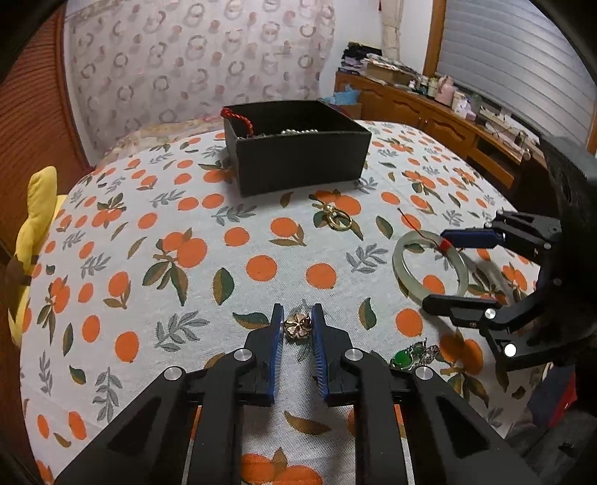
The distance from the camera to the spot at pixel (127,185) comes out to 213 mm.
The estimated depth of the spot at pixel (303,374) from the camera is 112 mm.
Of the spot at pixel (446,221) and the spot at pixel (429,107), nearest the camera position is the spot at pixel (446,221).
